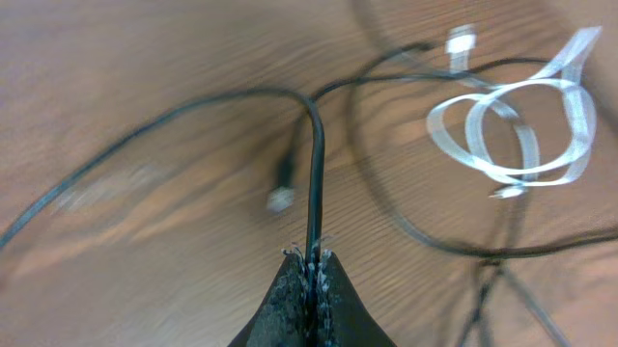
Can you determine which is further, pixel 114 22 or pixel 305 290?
pixel 114 22

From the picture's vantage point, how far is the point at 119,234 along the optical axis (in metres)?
0.230

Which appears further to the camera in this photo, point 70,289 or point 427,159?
point 427,159

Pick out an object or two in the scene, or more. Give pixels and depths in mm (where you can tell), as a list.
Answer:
- thin black cable [316, 164]
- small plug [281, 199]: 257 mm
- looped white cable [521, 126]

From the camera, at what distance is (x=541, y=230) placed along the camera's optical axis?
284mm

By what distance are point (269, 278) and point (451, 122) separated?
0.733 feet

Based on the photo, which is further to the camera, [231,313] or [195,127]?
[195,127]

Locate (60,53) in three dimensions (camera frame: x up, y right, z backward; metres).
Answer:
(0.102, -0.210, -0.265)

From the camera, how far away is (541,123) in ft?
1.055

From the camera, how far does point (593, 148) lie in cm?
32.1

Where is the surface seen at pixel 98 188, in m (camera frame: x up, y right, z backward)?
(-0.012, -0.159, -0.237)

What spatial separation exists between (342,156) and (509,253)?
0.170m

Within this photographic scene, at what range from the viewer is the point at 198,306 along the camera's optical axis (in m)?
0.224

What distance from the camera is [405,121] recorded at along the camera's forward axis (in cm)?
29.8

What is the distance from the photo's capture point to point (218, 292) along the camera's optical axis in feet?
0.752

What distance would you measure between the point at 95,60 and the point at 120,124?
67 millimetres

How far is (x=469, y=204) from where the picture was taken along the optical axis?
282mm

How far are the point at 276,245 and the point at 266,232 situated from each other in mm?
13
